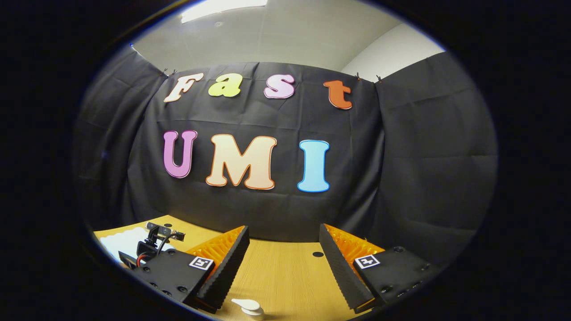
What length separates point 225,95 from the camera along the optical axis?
0.770m

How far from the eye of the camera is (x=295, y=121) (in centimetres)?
80.1

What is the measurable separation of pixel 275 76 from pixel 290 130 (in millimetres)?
488

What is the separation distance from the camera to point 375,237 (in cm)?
68.0

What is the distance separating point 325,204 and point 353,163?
0.320 metres

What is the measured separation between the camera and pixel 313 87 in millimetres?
839

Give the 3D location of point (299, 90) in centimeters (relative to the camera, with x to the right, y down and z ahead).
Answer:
(9.1, -55.4, 82.9)

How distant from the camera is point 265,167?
0.750 meters

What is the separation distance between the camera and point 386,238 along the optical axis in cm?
59.4

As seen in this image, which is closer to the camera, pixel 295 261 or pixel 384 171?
pixel 295 261

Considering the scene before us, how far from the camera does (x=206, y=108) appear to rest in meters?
0.737

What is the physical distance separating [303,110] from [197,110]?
672 millimetres

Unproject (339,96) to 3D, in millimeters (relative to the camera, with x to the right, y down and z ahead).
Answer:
(378, -529, 843)

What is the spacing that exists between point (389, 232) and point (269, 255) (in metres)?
0.707

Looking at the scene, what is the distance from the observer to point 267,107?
0.796m

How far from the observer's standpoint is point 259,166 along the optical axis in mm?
748

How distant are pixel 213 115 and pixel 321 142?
675 mm

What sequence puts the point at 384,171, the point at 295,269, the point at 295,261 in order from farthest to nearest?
1. the point at 384,171
2. the point at 295,261
3. the point at 295,269

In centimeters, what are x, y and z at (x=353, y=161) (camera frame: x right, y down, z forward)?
(41.0, -1.6, 78.6)

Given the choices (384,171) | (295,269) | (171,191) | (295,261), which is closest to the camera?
(295,269)

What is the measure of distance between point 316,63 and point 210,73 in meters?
1.903

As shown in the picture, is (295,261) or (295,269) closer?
(295,269)

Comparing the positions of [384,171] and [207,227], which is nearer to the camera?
[207,227]
